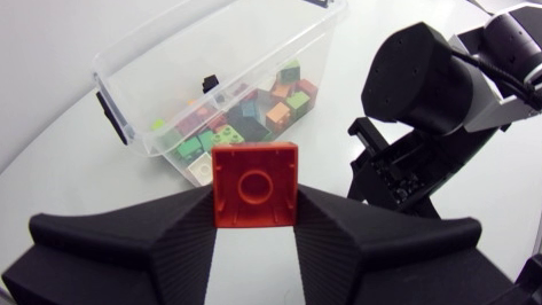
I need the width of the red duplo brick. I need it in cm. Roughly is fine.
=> About 3 cm
